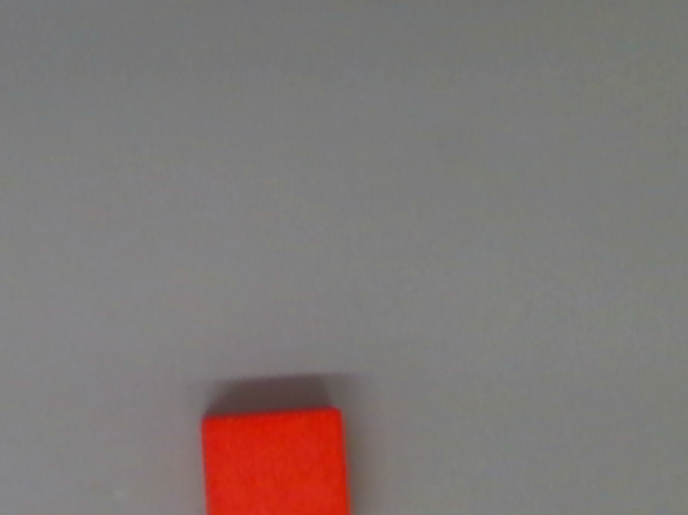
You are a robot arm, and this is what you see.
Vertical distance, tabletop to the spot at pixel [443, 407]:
0.0 centimeters
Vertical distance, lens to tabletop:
44.1 centimeters
